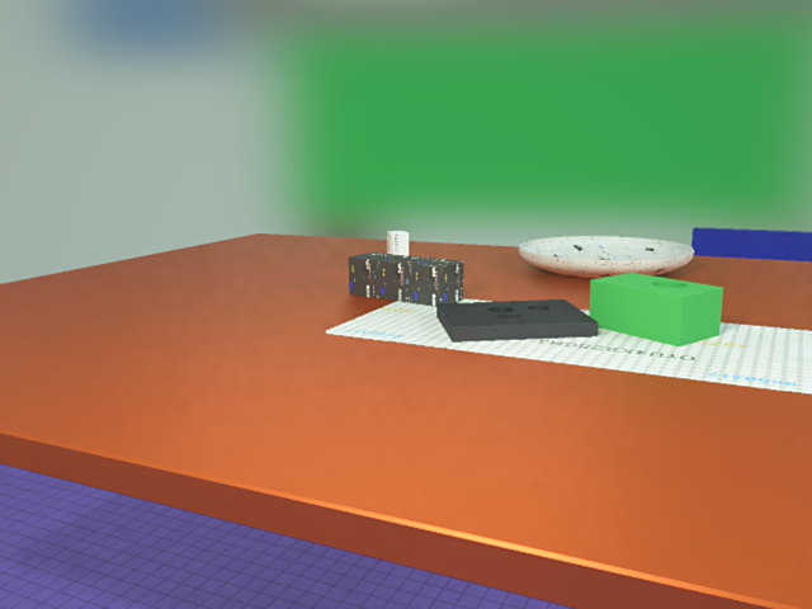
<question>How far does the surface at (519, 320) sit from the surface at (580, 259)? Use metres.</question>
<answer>0.318 metres</answer>
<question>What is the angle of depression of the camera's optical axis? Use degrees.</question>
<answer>13°</answer>
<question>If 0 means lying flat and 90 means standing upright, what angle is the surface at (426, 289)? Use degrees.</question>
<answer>90°</answer>
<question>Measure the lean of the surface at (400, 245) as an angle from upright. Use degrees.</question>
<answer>0°</answer>
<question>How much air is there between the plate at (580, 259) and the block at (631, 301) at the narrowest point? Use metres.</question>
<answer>0.195 metres</answer>
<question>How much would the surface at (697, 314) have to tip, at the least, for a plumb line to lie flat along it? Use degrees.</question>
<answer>0°</answer>
